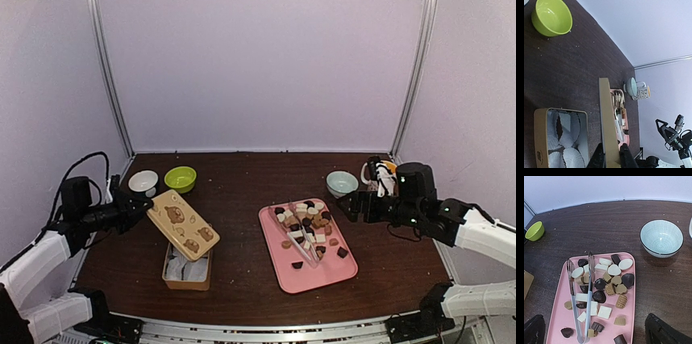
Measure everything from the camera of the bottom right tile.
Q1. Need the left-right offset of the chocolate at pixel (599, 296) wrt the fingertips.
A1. right: 1.3 cm

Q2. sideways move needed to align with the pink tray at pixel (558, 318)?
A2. left: 9.8 cm

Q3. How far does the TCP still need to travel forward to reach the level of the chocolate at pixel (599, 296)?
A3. 15.4 cm

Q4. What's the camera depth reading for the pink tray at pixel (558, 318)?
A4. 29.5 cm

